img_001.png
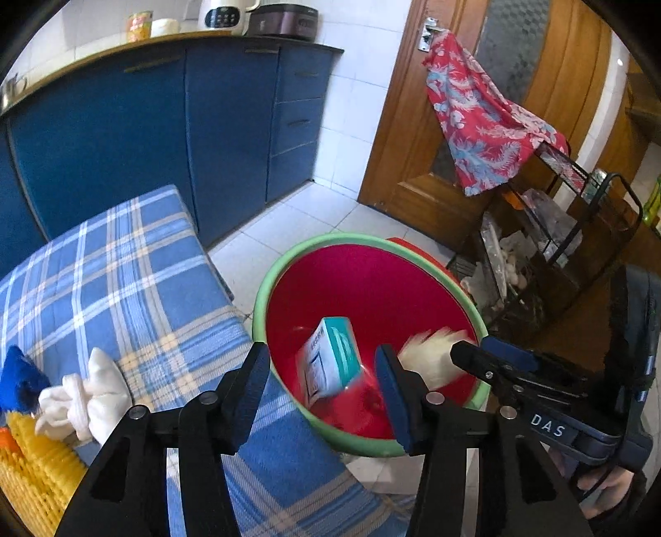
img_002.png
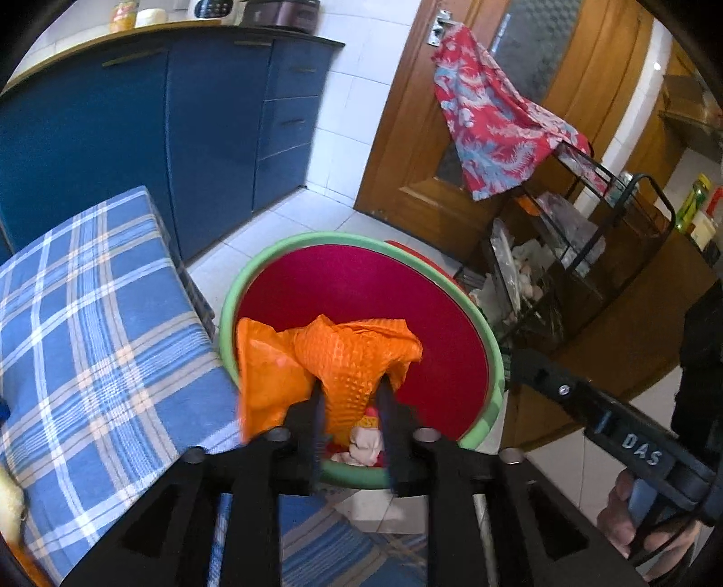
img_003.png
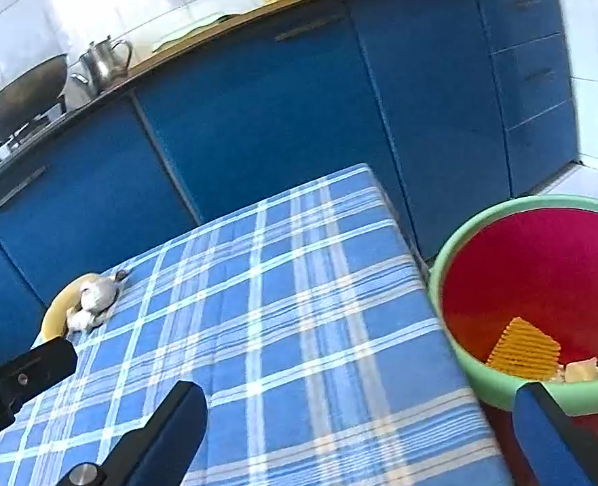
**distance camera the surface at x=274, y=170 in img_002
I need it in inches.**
40

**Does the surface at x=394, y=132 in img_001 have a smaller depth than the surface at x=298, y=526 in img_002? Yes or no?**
no

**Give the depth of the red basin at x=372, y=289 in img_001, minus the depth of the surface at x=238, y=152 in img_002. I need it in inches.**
-16

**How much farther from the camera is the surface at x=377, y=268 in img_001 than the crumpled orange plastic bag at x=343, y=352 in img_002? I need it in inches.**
9

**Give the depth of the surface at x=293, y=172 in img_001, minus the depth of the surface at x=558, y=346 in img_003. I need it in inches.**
30

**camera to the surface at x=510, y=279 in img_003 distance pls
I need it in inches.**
16

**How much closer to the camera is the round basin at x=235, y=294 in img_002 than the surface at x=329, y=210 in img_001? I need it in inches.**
41

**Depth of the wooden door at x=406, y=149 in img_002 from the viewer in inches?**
39

